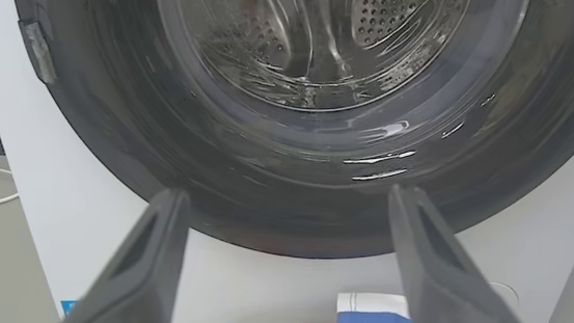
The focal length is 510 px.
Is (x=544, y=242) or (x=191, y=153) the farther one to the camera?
(x=544, y=242)

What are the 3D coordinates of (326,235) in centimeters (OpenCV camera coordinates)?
(3.7, 7.1, 49.3)

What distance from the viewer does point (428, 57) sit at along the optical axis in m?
0.501

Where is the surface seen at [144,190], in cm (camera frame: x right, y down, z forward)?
(-12.7, 2.6, 46.4)

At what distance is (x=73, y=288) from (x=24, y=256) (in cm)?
36.0

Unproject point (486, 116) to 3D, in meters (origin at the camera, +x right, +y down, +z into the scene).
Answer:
(0.179, -0.040, 0.453)

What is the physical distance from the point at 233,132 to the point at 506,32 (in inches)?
10.18

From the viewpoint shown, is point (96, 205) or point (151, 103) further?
point (96, 205)

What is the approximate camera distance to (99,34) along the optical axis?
1.324 feet

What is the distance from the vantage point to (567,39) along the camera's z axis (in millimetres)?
408

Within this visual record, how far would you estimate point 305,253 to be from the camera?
19.96 inches

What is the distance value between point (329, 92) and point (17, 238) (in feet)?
2.223

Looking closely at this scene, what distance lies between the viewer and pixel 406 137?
0.492 m

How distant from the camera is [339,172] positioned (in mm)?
480

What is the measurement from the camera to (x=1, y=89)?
446 mm

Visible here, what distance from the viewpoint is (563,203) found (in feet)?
1.784

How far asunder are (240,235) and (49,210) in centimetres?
19.2

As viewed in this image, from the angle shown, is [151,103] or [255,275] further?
[255,275]

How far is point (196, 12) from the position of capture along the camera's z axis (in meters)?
0.451

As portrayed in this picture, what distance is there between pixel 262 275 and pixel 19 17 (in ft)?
1.132

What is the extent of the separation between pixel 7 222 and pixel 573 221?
917mm
